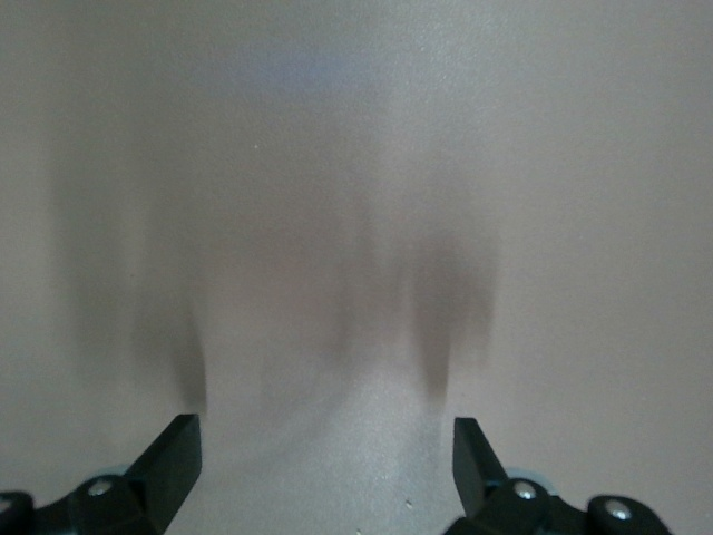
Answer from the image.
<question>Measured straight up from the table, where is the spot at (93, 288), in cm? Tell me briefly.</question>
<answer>Its height is 0.0 centimetres.</answer>
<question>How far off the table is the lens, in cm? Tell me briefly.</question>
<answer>The camera is at 15.3 centimetres.</answer>
